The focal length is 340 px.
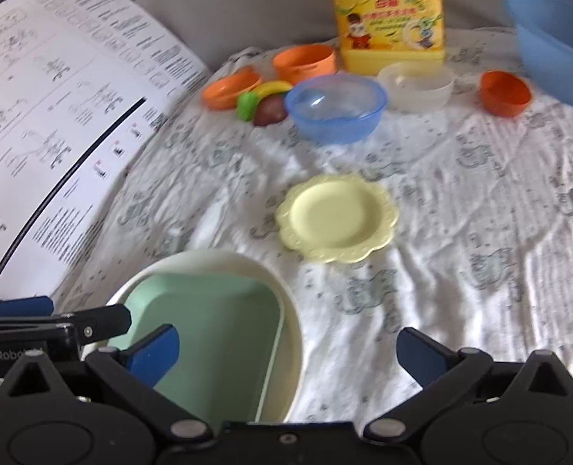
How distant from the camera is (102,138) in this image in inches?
18.06

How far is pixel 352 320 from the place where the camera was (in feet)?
0.73

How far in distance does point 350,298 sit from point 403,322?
0.04m

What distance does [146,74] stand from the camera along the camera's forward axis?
55.1 centimetres

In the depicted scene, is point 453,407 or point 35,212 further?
point 35,212

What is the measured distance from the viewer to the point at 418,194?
28.0 centimetres

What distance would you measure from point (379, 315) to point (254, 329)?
8.6 centimetres

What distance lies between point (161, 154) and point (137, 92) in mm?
192

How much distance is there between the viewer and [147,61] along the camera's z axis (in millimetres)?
563

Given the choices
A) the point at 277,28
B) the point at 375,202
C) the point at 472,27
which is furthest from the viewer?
the point at 277,28

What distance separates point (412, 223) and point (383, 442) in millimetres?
231

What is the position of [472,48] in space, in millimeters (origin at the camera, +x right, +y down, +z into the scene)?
(287, -291, 411)

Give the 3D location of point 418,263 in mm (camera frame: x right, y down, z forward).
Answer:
(98, 22, 235)

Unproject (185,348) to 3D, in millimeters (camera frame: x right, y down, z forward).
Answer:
(-75, 86, 232)

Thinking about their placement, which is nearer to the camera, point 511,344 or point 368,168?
point 511,344

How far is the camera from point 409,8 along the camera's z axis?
13.43 inches

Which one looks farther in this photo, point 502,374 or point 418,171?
point 418,171

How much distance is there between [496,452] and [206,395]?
0.20m

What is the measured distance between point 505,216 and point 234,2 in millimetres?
609

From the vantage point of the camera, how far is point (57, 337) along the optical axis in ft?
0.39

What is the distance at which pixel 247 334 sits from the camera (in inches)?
8.77

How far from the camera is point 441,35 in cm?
36.4

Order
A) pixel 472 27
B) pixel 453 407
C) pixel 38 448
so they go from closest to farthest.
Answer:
pixel 38 448 < pixel 453 407 < pixel 472 27
